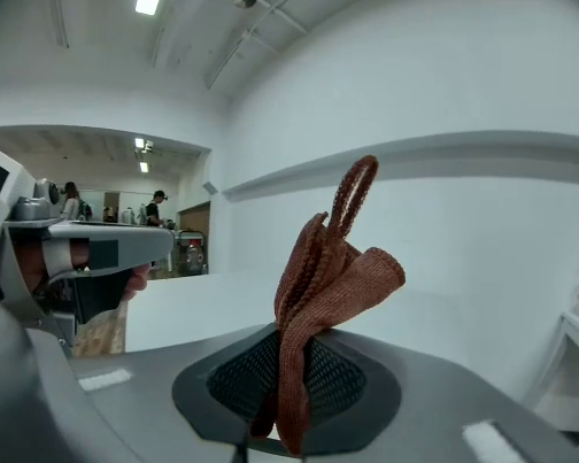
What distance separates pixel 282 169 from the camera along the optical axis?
51.72 inches

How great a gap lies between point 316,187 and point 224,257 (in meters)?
1.701

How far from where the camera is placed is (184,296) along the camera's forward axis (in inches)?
20.22

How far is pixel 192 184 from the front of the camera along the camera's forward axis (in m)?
4.059

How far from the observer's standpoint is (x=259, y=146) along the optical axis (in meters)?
1.583

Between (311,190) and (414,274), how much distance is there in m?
0.886

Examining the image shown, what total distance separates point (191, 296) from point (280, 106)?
1.601 meters

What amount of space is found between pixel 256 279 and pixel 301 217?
70.7 cm

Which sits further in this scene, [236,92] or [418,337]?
[236,92]

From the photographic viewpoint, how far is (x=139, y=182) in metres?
5.122

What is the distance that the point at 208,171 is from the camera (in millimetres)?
2274

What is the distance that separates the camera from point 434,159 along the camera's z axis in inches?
26.29

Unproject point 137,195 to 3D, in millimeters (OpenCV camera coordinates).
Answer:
(-5394, -1319, 5005)

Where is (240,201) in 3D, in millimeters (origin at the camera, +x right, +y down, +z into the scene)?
(-610, -376, 2122)

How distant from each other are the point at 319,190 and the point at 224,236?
162.6cm

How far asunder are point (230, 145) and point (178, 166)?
187.32 inches

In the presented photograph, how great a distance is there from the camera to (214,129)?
2219mm

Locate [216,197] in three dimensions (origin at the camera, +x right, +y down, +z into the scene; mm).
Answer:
(-1049, -501, 2385)

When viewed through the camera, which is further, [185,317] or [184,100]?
[184,100]

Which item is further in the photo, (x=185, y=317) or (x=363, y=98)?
(x=363, y=98)

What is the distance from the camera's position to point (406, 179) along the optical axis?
0.784 m

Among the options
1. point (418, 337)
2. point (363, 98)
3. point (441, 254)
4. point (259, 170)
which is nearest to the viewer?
point (418, 337)

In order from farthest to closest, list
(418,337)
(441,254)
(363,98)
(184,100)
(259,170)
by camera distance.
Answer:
(184,100), (259,170), (363,98), (441,254), (418,337)
